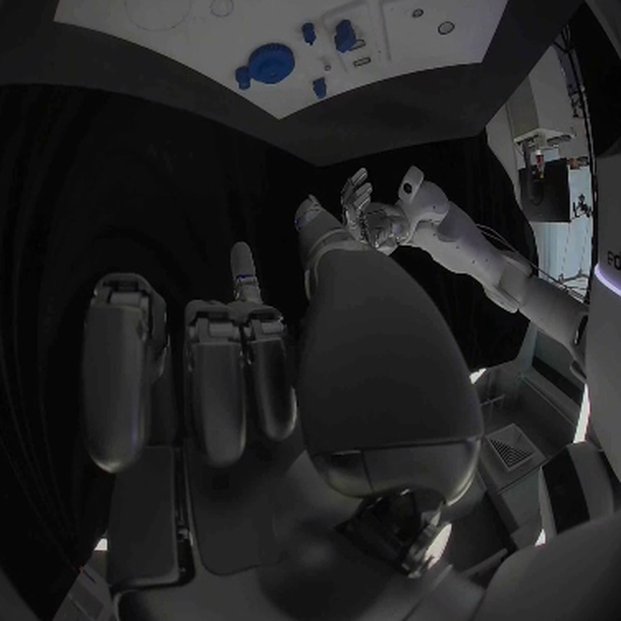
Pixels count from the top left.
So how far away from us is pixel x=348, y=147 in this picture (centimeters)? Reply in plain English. Maybe 62.5 cm.
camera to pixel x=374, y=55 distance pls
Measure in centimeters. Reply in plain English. Estimated at 21.3 cm.
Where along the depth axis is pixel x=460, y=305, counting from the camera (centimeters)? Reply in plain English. The depth is 107.7 cm.
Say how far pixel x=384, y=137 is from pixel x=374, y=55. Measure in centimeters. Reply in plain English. Looks like 39.6 cm.
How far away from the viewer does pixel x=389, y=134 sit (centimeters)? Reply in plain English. Maybe 53.4 cm.
